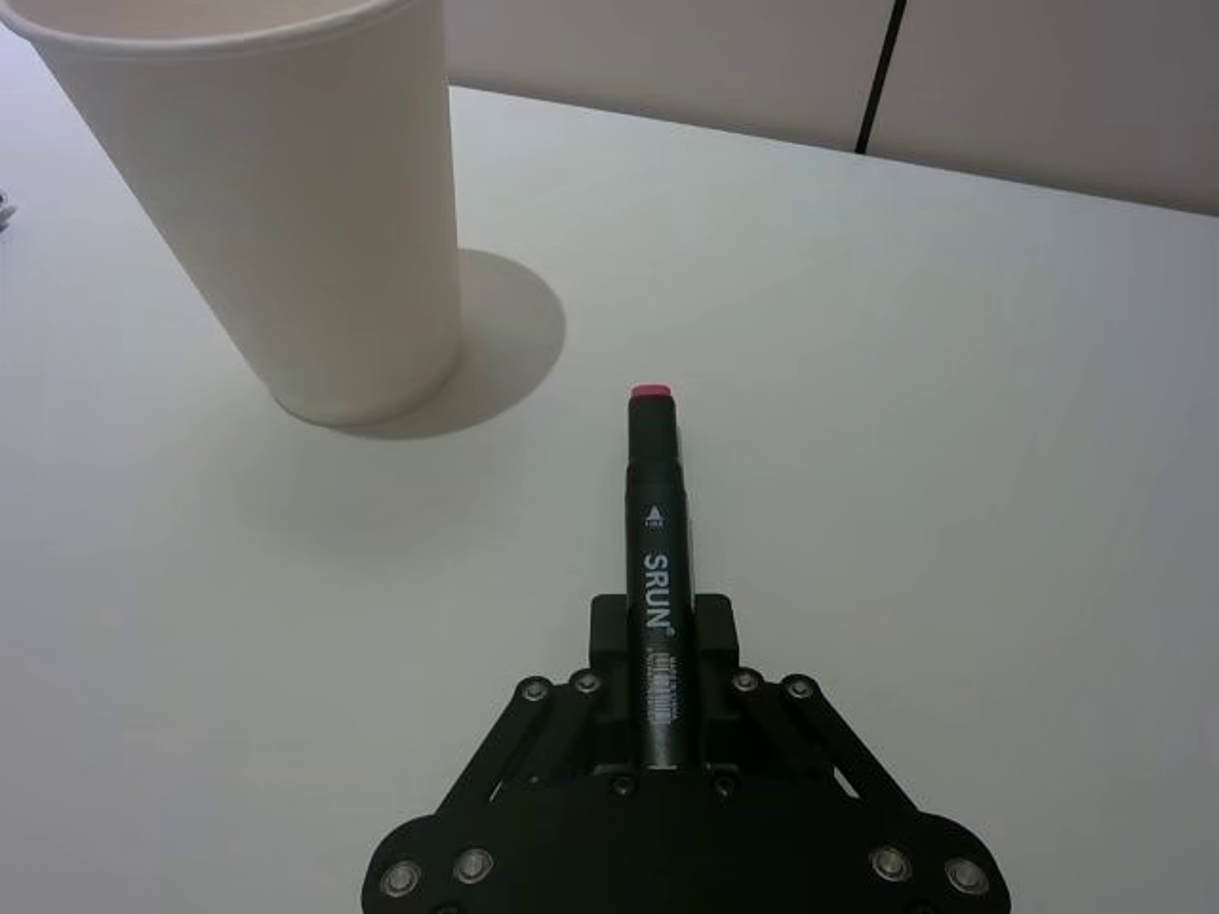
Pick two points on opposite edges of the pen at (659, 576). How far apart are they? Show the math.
True size ≈ 1.4 cm
Edge pixels: (626, 578), (689, 575)
Size in pixels = sqrt((689 - 626)^2 + (578 - 575)^2) = 63 px
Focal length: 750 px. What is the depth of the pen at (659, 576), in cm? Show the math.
Depth = focal length * true size / size in pixels = 750 * 1.4 / 63 = 16.7 cm
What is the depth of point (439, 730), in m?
0.163
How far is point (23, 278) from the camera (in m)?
0.264
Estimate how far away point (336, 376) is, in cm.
20.4
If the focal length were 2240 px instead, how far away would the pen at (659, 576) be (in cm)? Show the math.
Depth = focal length * true size / size in pixels = 2240 * 1.4 / 63 = 49.8 cm
